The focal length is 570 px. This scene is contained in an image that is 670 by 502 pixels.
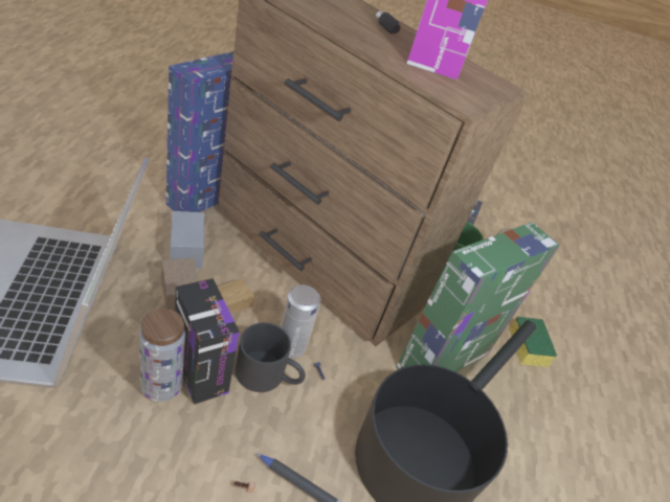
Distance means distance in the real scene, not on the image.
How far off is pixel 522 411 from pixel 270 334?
0.462 metres

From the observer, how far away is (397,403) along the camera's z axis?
94.0 centimetres

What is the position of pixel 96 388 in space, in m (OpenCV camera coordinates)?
(-0.358, 0.207, 0.860)

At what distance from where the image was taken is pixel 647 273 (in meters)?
1.382

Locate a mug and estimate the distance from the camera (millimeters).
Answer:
(265, 349), 965 millimeters

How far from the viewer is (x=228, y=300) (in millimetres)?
1001

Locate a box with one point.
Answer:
(477, 297)

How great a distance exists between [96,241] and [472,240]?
740 mm

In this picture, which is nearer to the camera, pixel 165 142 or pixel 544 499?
pixel 544 499

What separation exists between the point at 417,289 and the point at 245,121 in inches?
16.73

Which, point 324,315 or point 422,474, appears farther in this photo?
point 324,315

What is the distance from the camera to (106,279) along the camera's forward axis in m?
1.013

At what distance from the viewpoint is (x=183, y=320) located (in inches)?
32.50

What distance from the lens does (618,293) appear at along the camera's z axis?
130.1 cm

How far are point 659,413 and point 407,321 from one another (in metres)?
0.494

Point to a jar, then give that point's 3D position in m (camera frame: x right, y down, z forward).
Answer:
(161, 354), at (-0.237, 0.141, 0.781)

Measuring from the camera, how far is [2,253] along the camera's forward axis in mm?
991

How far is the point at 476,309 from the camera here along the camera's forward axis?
0.864m

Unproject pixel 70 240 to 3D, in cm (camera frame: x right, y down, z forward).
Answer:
(-48.4, -2.0, 104.7)

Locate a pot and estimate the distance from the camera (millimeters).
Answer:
(434, 432), 927 millimeters

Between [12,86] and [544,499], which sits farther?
[12,86]
